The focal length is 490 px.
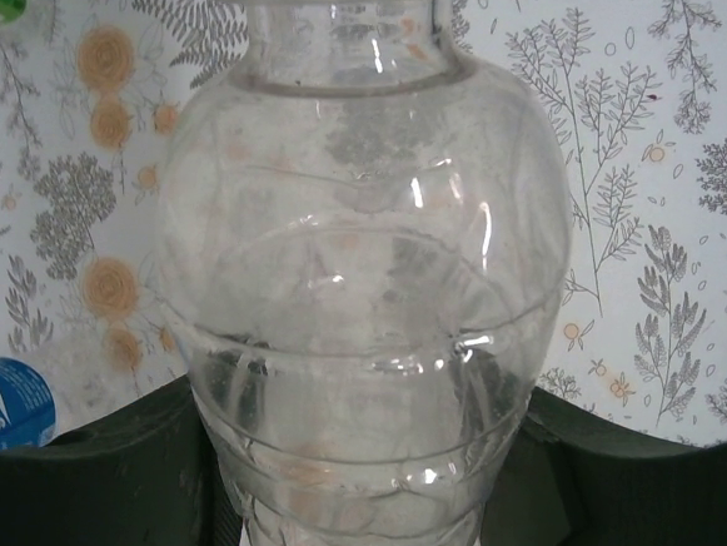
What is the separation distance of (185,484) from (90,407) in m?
0.293

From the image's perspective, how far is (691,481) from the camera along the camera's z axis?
0.155ft

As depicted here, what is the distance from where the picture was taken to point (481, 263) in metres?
0.298

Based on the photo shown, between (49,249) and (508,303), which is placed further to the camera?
(49,249)

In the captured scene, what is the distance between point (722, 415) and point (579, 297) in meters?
0.103

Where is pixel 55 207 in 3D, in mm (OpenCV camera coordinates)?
(-205, -44, 321)

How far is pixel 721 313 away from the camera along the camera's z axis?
0.893ft

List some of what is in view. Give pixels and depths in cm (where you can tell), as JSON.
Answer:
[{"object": "blue-label bottle", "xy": [1, 403], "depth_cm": 22.1}, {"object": "plain clear bottle", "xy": [358, 259]}]

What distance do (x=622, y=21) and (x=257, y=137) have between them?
222mm

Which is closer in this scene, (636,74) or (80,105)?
(636,74)

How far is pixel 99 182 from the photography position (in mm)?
315

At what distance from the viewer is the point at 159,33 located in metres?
0.304

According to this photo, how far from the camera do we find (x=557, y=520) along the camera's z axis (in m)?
0.074

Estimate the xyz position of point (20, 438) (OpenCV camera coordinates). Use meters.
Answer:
(-0.164, 0.079, 0.227)

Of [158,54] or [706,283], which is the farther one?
[158,54]

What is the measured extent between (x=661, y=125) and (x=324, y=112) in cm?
19.7

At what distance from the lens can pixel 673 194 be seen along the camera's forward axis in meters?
0.271

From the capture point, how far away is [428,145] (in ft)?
1.024
